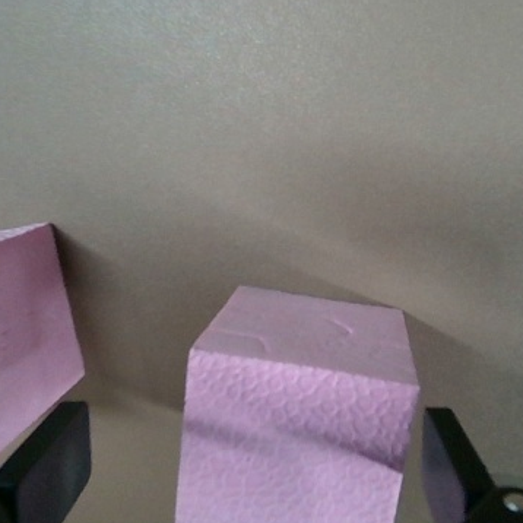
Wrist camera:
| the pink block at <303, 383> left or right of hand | right |
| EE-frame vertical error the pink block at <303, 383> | 0.022 m up |
